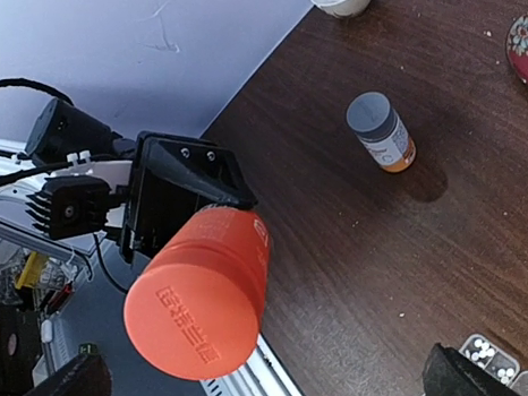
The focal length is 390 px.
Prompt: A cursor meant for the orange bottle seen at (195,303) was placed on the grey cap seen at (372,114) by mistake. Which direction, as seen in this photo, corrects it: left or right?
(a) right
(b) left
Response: b

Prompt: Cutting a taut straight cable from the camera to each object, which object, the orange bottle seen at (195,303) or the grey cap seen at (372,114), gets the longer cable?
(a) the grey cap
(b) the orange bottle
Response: a

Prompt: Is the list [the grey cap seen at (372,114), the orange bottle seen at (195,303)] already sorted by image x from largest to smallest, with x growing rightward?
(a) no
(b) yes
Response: b

